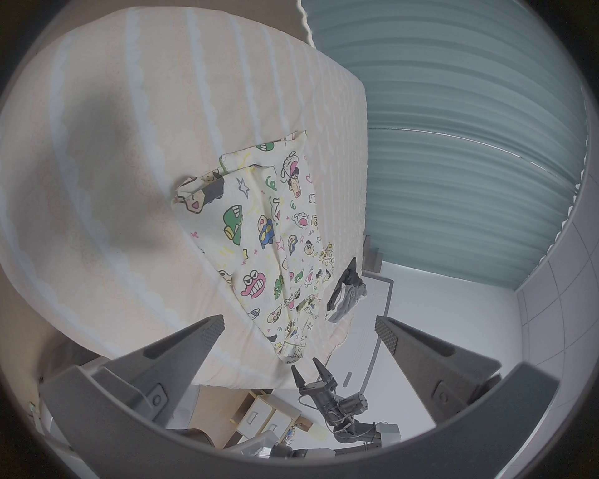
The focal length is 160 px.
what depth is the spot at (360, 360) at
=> About 127.0 cm
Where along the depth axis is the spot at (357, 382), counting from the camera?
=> About 114.2 cm
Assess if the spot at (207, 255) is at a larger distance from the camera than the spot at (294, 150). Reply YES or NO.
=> NO
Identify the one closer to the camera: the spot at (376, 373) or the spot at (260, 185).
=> The spot at (260, 185)
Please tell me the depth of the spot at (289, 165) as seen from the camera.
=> About 27.0 cm
